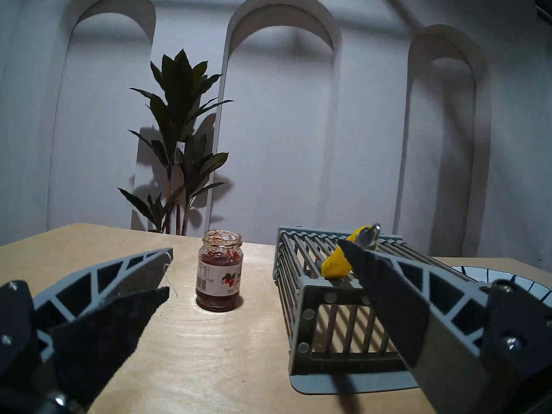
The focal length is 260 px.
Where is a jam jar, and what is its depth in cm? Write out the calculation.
Position in the image: (218, 275)
Edge pixels: (197, 269), (240, 272)
Size in the image = √((240 − 197)² + (272 − 269)²) = 43 px
Physical size ≈ 5.3 cm
Distance from the camera = focal length × physical size ÷ size in the image = 260 × 5.3 ÷ 43 = 32.0 cm
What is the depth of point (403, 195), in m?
1.967
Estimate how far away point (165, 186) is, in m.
1.694
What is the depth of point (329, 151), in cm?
182.2
